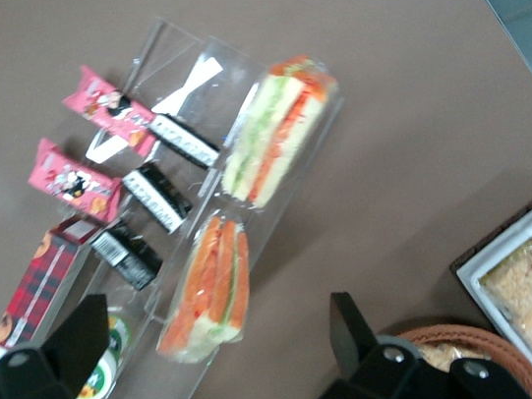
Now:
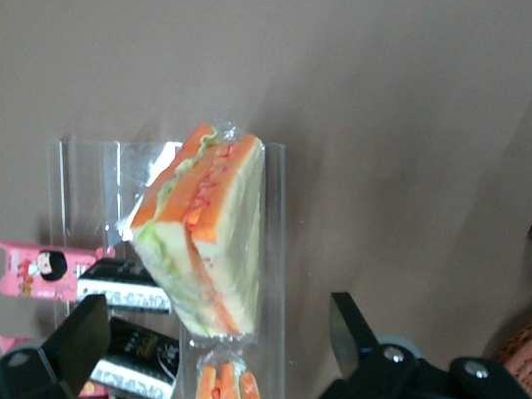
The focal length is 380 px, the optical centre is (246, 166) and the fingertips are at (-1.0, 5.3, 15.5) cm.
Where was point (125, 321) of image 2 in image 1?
[159, 169]
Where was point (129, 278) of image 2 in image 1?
[192, 133]
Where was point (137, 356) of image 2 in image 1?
[165, 190]
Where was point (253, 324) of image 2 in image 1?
[267, 200]
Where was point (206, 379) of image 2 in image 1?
[213, 224]
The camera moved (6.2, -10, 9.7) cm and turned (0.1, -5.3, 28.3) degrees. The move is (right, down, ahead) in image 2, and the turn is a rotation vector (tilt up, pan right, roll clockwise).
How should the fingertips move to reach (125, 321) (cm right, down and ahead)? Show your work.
Match in image 1: (159, 169)
Lens distortion: small
Corrected for the turn = (159, 169) rotated by (-0.1, 5.3, -28.3) degrees = (206, 201)
Disparity in y = 201 − 321 = -120 px
Pixels from centre = 201 − 166 = 35 px
Depth = (focal length × move down − pixels from centre × move ahead) / disparity = (380 × (-10) − 35 × 9.7) / (-120) = (-3800 − 339.5) / (-120) = -4139.5 / (-120) = 34.5 cm
Right of the camera ≈ -11.1 cm
Down from the camera ≈ 14.2 cm
From the fingertips = (right, down, depth) − fingertips = (-11.1, 14.2, 34.5) − (-1.0, 5.3, 15.5) = (-10.1, 8.9, 19.0) cm
Is that point where the fingertips would close? no
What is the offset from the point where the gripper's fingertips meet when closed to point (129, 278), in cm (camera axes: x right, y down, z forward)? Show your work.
Match in image 1: (192, 133)
Lens distortion: small
Corrected for the turn = (192, 133) rotated by (-0.1, 5.3, -28.3) degrees = (217, 155)
Disparity in y = 155 − 278 = -123 px
Pixels from centre = 155 − 166 = -11 px
Depth = (focal length × move down − pixels from centre × move ahead) / disparity = (380 × (-10) − (-11) × 9.7) / (-123) = (-3800 − (-106.7)) / (-123) = -3693.3 / (-123) = 30.0 cm
Right of the camera = (x − centre x) × depth / focal length = (129 − 246) × 30.0 / 380 = -9.2 cm
Down from the camera = (y − centre y) × depth / focal length = (278 − 166) × 30.0 / 380 = 8.8 cm
From the fingertips = (right, down, depth) − fingertips = (-9.2, 8.8, 30.0) − (-1.0, 5.3, 15.5) = (-8.2, 3.5, 14.5) cm
Is that point where the fingertips would close? no
